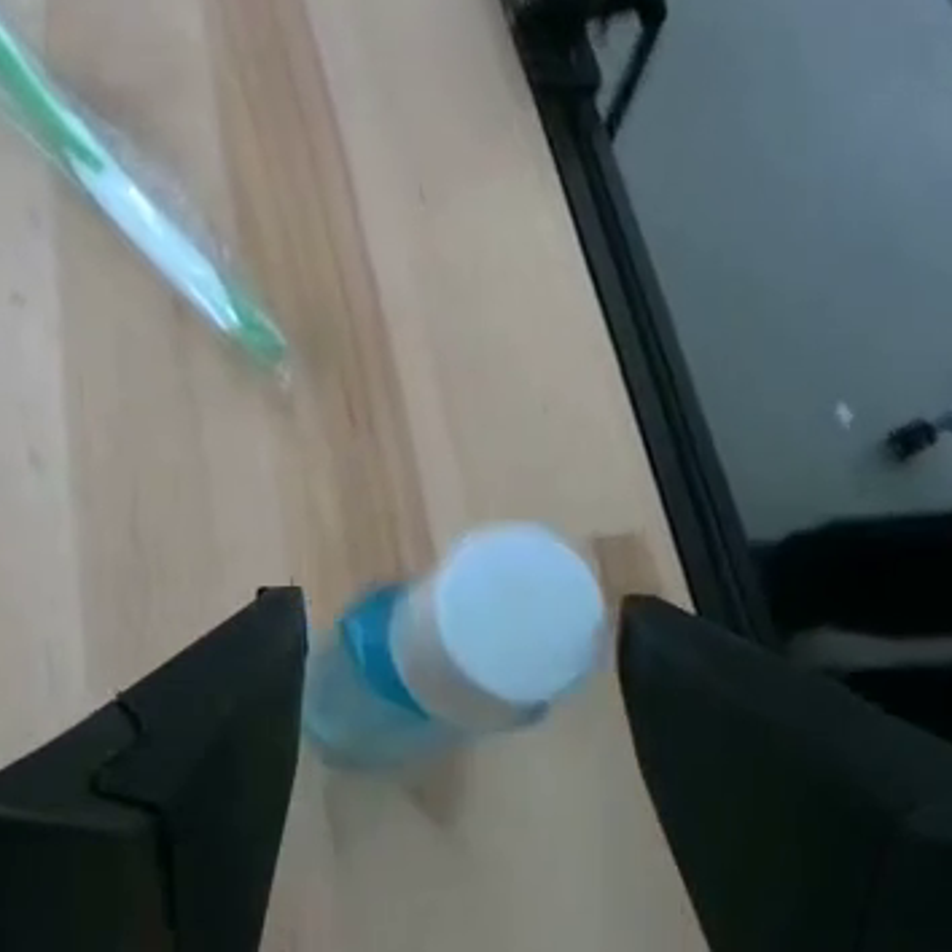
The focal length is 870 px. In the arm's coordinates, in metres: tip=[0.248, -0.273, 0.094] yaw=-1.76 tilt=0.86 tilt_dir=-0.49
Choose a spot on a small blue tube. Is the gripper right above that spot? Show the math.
Small blue tube: pixel (442, 654)
Spot straight below the gripper: (464, 628)
Gap right in the image ≈ -0.004 m
Gap up in the image ≈ -0.004 m
Image right, in the arm's axes = (cos(yaw), sin(yaw)) = (cos(-1.76), sin(-1.76)) = (-0.188, -0.982)
Image up, in the arm's axes = (-sin(yaw), cos(yaw)) = (0.982, -0.188)
Move = gap right · image right + gap up · image up = -0.004 · (-0.188, -0.982) + (-0.004) · (0.982, -0.188) = (-0.003, 0.005) m
New position = tip + move = (0.248, -0.273) + (-0.003, 0.005) = (0.245, -0.268) m
Length of the move = √((-0.003)² + 0.005²) = 0.006 m
Lined up (within 0.02 m)? 0.006 < 0.02, so yes
